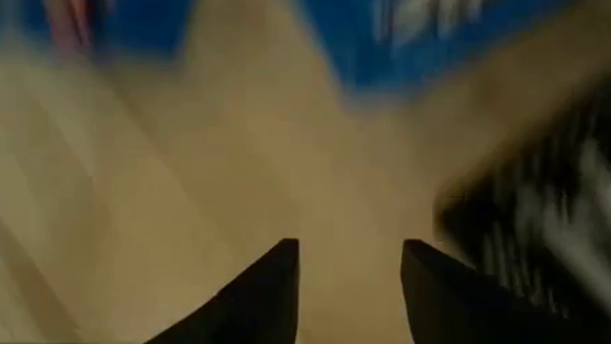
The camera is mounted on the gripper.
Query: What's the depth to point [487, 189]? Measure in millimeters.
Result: Looks like 170 millimeters.
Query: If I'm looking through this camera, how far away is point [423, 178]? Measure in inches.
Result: The depth is 7.3 inches.
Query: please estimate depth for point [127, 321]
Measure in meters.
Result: Point [127, 321] sits about 0.247 meters away.
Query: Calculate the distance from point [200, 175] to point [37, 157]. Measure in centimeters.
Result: Around 12.8 centimeters, point to point.
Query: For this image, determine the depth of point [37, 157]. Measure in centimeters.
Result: Depth: 28.5 centimeters.
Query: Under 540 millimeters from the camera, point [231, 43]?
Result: Yes
